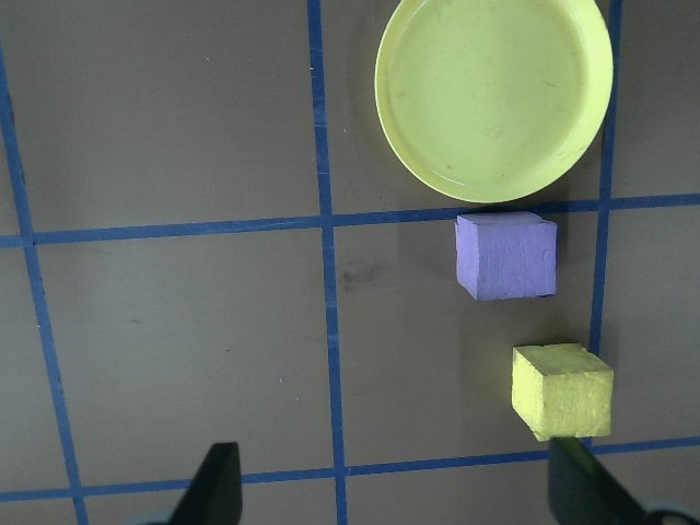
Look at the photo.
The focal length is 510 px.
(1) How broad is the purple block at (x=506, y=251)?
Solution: 7.6 cm
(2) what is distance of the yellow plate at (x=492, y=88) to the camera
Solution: 40.5 cm
